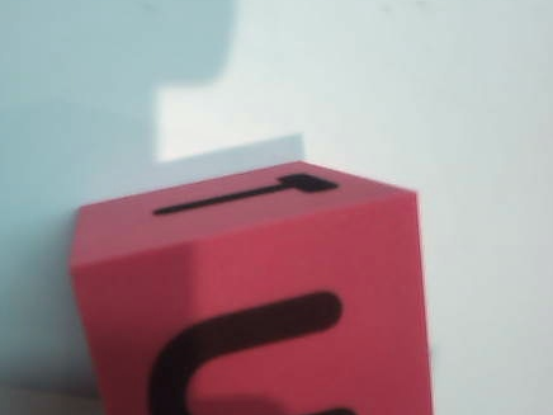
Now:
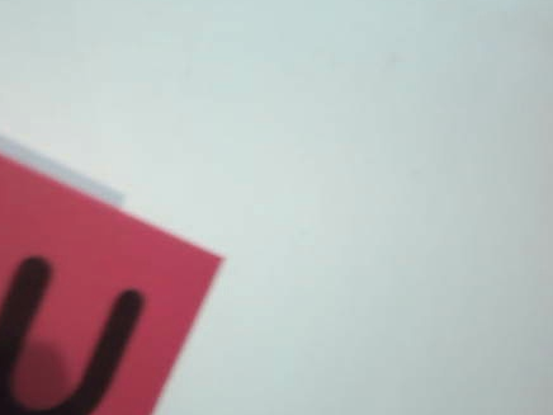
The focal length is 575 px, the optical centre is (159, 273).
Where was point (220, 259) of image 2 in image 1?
moved
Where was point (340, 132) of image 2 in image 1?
out of view
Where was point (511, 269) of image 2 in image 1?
out of view
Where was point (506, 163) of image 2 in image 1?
out of view
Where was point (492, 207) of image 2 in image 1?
out of view
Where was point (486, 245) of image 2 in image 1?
out of view
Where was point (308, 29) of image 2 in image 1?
out of view
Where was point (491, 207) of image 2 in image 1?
out of view
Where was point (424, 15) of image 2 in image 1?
out of view
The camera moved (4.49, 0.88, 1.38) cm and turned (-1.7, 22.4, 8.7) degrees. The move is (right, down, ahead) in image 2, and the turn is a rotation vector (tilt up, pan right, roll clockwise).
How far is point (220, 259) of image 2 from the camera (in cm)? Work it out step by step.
Same point in image 1: it moved, so can't triangulate
Estimated depth: about 11.6 cm
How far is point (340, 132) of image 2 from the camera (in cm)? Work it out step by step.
Same point in image 1: out of view, so can't triangulate
Estimated depth: about 19.2 cm
